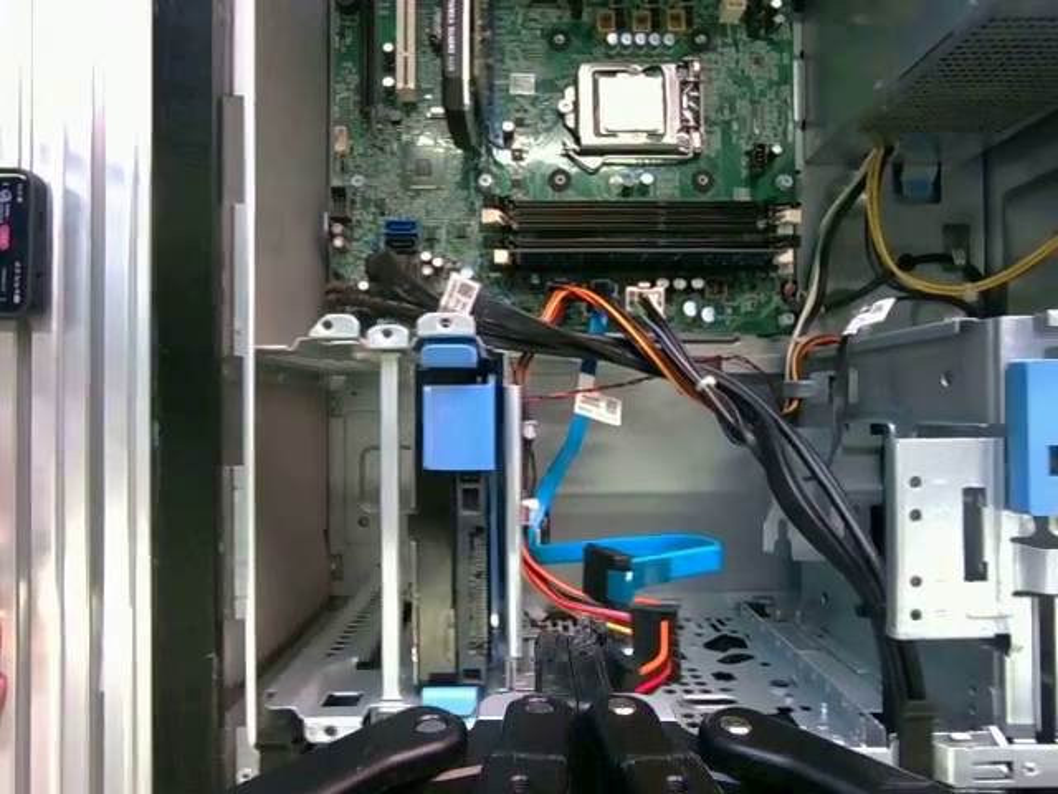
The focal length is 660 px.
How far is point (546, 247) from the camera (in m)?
0.333
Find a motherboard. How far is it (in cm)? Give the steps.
Pixel: (531, 148)
Edges: (331, 168), (795, 168)
Size in the image = 795 − 331 = 464 px
Real size ≈ 24.3 cm
Depth = focal length × real size ÷ size in the image = 660 × 24.3 ÷ 464 = 34.6 cm
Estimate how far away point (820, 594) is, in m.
0.322
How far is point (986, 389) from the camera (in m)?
0.204
